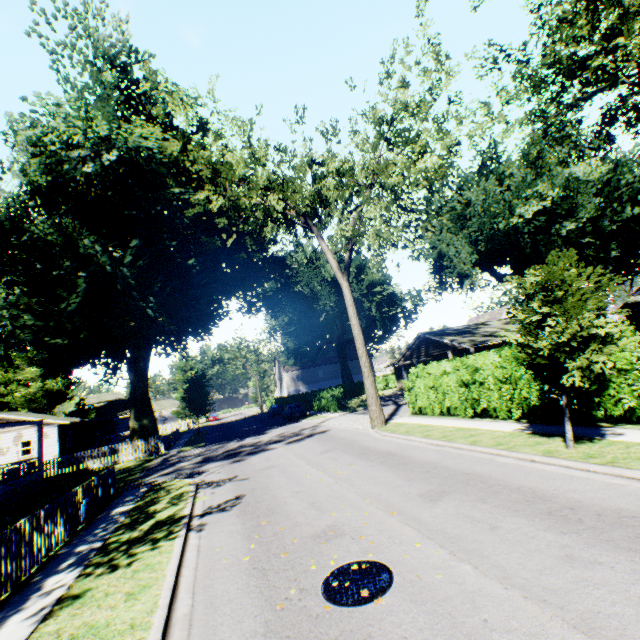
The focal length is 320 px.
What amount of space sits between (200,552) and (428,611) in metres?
5.27

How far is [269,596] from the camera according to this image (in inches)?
199

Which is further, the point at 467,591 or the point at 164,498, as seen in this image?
the point at 164,498

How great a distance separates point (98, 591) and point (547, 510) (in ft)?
28.1

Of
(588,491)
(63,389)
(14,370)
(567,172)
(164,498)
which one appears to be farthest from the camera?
(14,370)

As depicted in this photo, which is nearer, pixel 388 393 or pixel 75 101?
pixel 75 101

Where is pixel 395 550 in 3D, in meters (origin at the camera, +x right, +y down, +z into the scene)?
(1.32, 4.03, 5.59)

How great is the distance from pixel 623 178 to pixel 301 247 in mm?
34678

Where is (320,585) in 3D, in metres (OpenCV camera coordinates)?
(0.01, 4.19, 5.05)

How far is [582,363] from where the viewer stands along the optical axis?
7438 millimetres

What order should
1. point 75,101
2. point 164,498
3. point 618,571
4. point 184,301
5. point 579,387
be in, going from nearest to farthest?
point 618,571 < point 579,387 < point 164,498 < point 75,101 < point 184,301

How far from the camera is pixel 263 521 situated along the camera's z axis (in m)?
8.09

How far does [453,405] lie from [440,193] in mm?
31807

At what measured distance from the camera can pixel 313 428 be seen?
23.7 meters

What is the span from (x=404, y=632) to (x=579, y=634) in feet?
5.98

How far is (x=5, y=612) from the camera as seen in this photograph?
19.7 ft

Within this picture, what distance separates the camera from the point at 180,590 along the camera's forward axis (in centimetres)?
576

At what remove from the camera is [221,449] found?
22.5 metres

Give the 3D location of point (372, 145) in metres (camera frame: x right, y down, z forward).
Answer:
(3.57, -11.85, 21.73)

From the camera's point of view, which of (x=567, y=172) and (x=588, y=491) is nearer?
(x=588, y=491)

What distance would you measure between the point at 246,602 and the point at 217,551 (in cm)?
233

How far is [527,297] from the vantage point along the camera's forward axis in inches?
346

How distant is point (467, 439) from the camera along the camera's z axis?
37.8 feet
